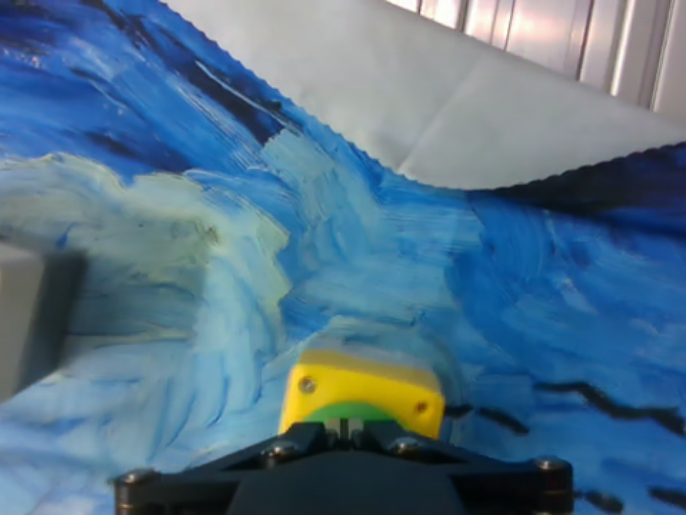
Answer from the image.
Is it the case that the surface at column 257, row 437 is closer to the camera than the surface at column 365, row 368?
no
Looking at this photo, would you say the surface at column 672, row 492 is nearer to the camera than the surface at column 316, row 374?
no
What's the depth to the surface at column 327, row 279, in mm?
346 mm
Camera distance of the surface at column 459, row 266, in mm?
342 mm
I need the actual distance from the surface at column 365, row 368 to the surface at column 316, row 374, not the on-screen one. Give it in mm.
25 mm
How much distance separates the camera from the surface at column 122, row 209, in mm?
348 mm
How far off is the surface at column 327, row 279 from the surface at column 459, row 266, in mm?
70 mm
